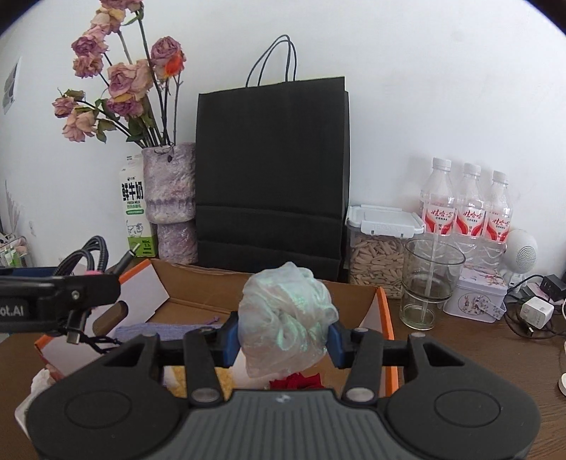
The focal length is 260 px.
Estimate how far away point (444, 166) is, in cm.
35.5
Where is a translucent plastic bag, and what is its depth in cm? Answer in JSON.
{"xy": [286, 313], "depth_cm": 12.1}
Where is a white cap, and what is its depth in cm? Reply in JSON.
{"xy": [439, 163], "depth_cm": 35.8}
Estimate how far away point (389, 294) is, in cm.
39.7
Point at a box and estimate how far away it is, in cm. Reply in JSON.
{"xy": [160, 291], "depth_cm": 37.1}
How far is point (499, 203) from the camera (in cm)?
34.1
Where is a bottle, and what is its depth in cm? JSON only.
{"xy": [437, 194], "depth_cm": 37.2}
